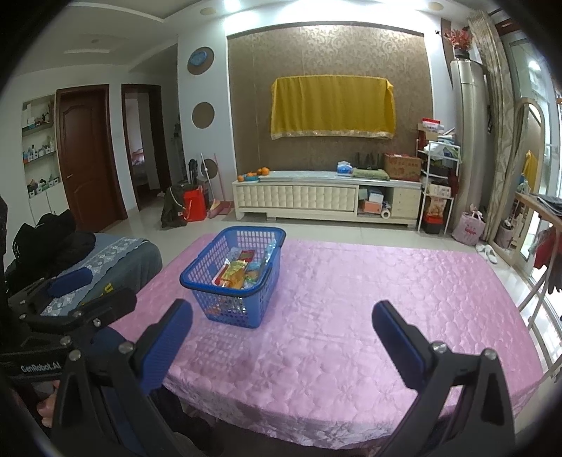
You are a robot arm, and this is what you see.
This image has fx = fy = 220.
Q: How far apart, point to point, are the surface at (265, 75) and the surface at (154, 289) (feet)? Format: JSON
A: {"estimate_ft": 6.6}
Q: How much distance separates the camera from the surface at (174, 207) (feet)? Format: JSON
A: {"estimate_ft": 6.1}
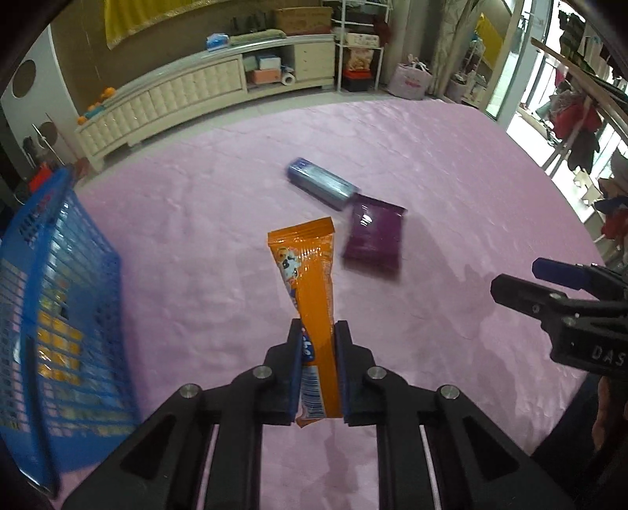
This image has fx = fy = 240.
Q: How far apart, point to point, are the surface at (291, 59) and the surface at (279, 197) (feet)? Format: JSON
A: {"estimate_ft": 4.4}
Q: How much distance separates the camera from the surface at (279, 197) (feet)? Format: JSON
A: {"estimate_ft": 0.8}
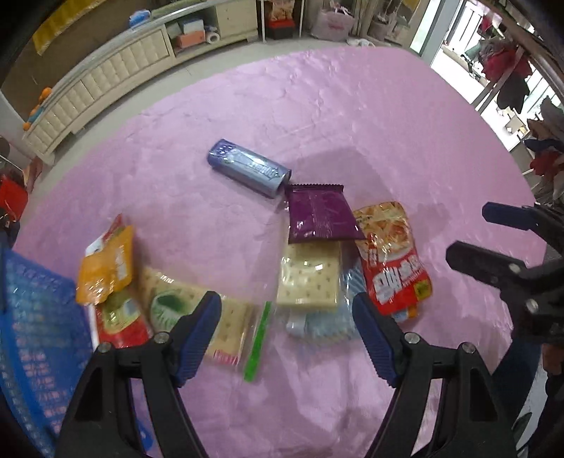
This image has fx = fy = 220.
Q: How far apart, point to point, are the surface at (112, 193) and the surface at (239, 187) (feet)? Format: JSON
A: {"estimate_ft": 0.5}
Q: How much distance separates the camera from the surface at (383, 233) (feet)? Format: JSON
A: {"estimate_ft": 0.5}
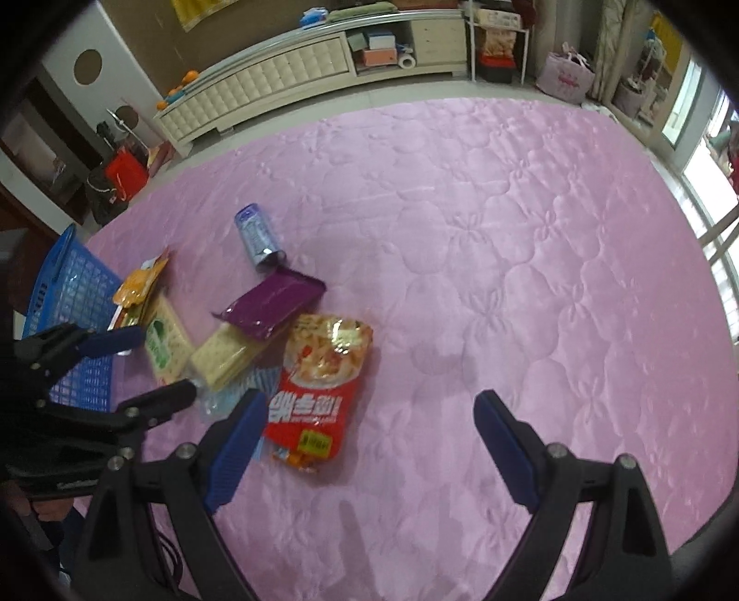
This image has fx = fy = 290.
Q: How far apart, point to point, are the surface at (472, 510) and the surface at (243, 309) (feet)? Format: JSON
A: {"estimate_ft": 0.7}
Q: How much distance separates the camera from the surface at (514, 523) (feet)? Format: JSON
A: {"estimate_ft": 0.4}
